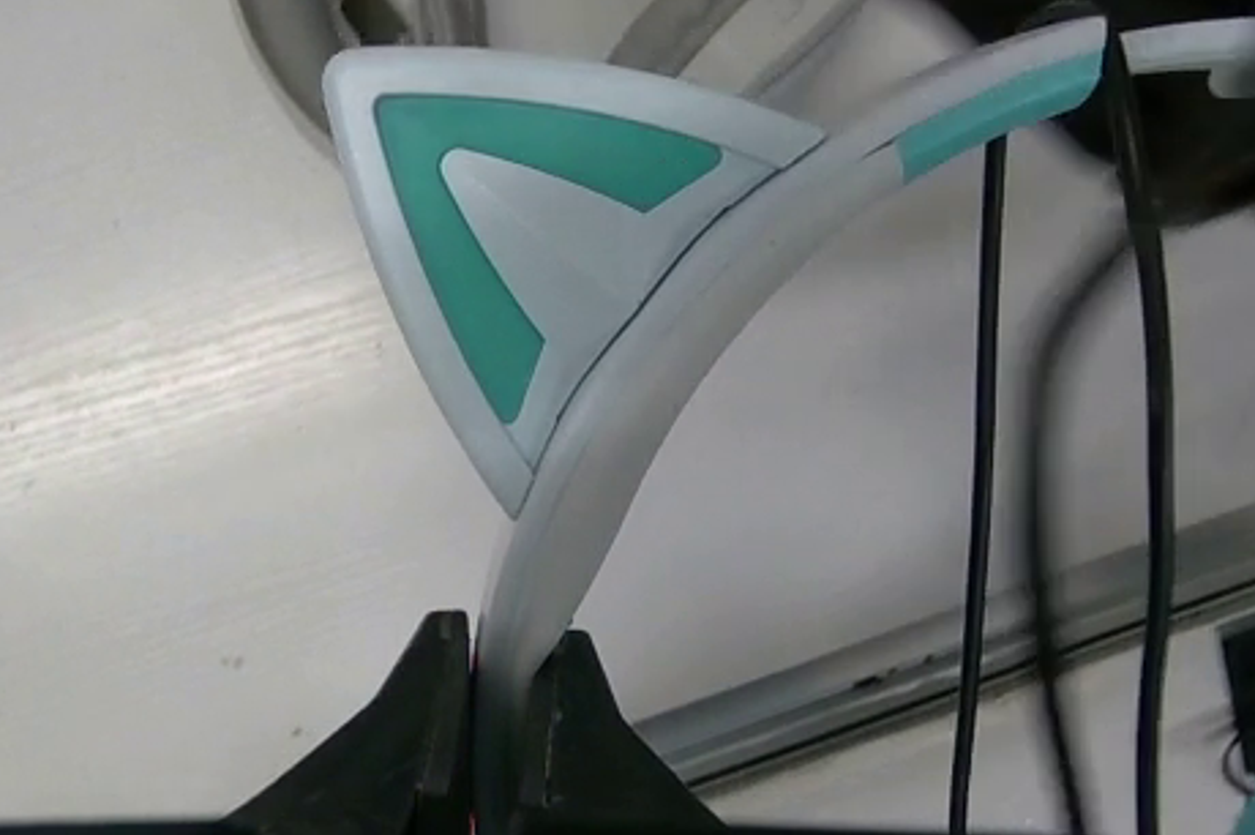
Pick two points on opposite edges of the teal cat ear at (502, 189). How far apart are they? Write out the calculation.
Physical span ≈ 4.1 cm
Edges: (341, 58), (643, 305)
Span in the image = √((643 − 341)² + (305 − 58)²) = 390 px
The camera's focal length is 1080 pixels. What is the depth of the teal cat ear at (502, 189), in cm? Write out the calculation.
Distance = focal length × physical span / span in the image = 1080 × 4.1 / 390 = 11.4 cm
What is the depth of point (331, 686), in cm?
45.1
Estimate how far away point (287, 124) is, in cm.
41.3
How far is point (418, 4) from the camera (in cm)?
40.6
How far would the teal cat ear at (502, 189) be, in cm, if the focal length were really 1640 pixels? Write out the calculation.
Distance = focal length × physical span / span in the image = 1640 × 4.1 / 390 = 17.2 cm
